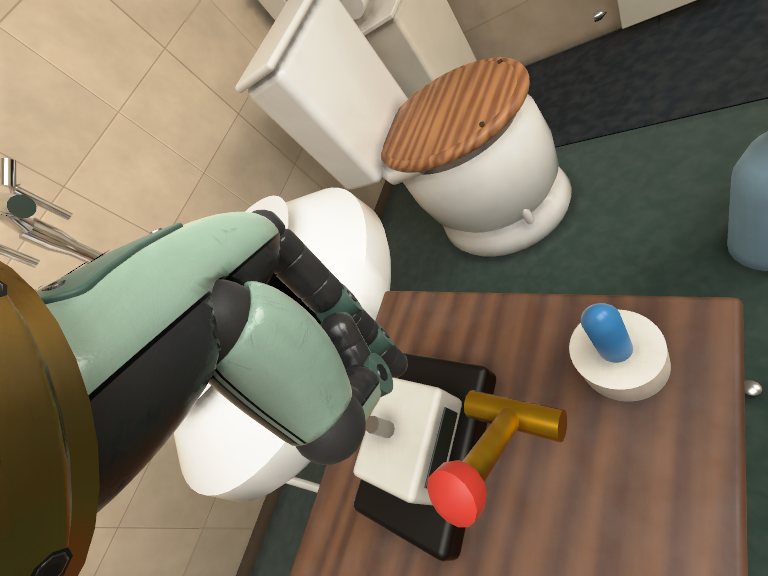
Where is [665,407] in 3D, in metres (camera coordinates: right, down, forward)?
(0.232, 0.098, 0.303)

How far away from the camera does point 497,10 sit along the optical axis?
176.8 centimetres

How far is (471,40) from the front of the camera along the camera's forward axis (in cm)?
193.5

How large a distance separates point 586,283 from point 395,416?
3.695ft

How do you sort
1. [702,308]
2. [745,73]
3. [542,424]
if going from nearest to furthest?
[542,424] < [702,308] < [745,73]

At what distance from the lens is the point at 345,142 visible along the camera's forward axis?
47.94 inches

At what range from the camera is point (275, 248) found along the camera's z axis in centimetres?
10.2

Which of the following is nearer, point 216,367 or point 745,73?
point 216,367

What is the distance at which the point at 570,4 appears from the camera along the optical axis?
1655mm

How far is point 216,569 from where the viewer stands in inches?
56.47

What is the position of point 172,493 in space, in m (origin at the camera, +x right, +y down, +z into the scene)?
(-0.754, 0.733, 1.315)

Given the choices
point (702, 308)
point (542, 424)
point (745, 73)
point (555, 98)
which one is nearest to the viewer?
point (542, 424)

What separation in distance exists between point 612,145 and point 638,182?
0.223 m

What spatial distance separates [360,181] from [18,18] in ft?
3.421

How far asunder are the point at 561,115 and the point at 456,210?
795mm

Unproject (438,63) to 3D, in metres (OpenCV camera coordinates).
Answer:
(0.232, -0.956, 1.570)

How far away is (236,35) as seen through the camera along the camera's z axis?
1.474m

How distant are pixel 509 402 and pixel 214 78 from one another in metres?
1.622

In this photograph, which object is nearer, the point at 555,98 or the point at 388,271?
the point at 388,271

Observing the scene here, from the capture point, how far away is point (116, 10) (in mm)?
1179

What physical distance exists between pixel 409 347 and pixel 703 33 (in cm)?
182.1

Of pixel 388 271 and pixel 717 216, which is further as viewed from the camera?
pixel 717 216

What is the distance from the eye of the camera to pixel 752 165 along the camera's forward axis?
2.563 ft
